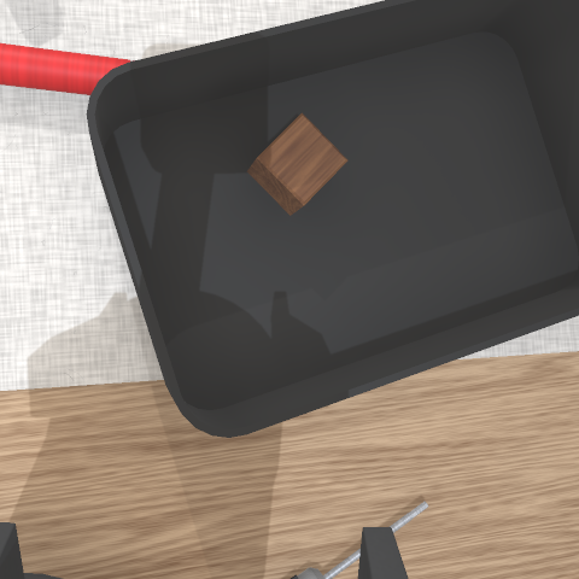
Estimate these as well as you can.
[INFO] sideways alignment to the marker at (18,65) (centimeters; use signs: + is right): -9.7
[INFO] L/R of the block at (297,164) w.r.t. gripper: right
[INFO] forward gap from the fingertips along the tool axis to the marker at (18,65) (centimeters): 24.2
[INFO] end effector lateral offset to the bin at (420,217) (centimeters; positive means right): 9.0
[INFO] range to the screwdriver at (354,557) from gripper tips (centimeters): 24.7
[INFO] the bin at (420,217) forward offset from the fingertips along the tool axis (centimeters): 25.9
